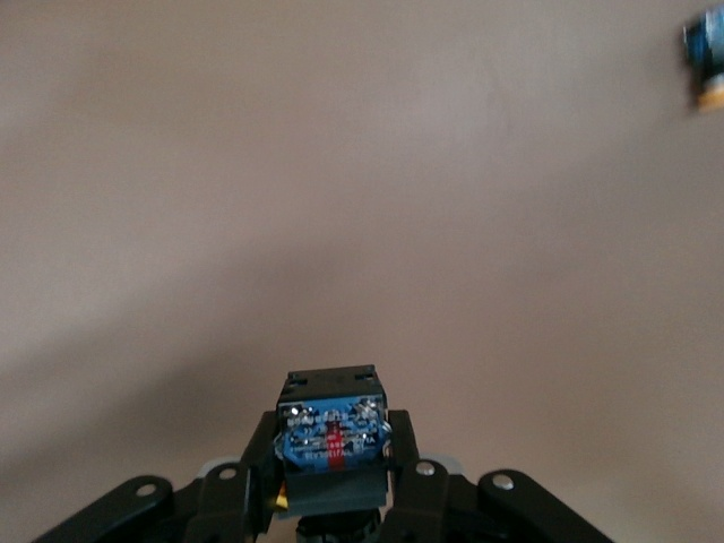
Question: what depth is the spot at pixel (419, 278) at
A: 32 in B: 10 in C: 17 in D: 58 in
Answer: C

Question: Is the spot at pixel (324, 310) less than 40 in out from the lens?
A: No B: Yes
Answer: B

Question: Report the point-to-point distance between the red button at pixel (333, 434) and the spot at pixel (324, 310).
A: 1 in B: 3 in C: 6 in D: 12 in
Answer: D

Question: What's the distance from my viewpoint to the red button at pixel (333, 434)?
A: 11 in B: 5 in
Answer: B

Question: The spot at pixel (568, 526) is it farther from camera than the spot at pixel (638, 33)?
A: Yes B: No
Answer: B

Question: Checking: how far is the spot at pixel (367, 346) from my camera right now?
A: 18 in B: 9 in
Answer: A

Question: Depth reading at the spot at pixel (341, 28)?
A: 16 in B: 11 in C: 22 in
Answer: A

